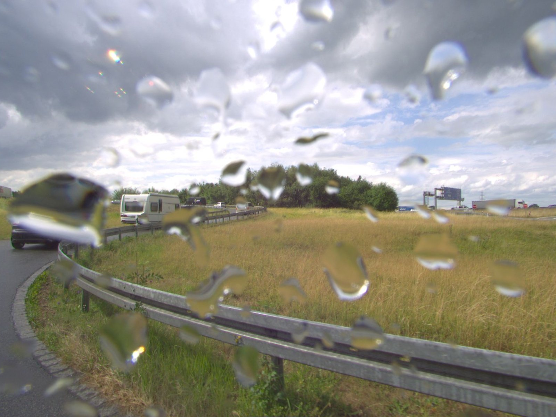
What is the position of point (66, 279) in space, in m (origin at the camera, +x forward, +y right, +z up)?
(6.73, -4.20, -1.36)

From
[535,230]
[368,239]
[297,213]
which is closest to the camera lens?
[368,239]

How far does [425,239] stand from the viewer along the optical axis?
2228cm

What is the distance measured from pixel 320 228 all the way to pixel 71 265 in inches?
884

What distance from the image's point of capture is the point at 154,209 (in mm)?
26020

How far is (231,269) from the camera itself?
32.2 feet

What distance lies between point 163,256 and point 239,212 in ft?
93.6

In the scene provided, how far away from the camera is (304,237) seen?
22.1 m

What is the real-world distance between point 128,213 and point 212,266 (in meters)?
17.7

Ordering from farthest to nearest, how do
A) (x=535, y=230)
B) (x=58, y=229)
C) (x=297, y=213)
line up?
1. (x=297, y=213)
2. (x=535, y=230)
3. (x=58, y=229)

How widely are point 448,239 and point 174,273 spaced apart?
62.8ft

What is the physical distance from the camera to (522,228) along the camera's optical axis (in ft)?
81.9

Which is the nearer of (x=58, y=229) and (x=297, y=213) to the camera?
(x=58, y=229)

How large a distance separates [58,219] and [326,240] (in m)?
13.9

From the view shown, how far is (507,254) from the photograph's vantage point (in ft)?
57.3

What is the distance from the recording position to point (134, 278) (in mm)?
8614

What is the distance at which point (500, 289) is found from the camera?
756cm

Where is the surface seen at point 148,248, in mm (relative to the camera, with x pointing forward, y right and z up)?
(13908, -5296, -1596)

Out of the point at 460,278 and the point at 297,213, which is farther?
the point at 297,213

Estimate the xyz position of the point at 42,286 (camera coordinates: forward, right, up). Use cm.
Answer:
(749, -520, -165)

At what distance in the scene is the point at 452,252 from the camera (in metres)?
18.3

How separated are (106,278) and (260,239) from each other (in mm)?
11867

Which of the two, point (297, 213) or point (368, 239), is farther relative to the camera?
point (297, 213)
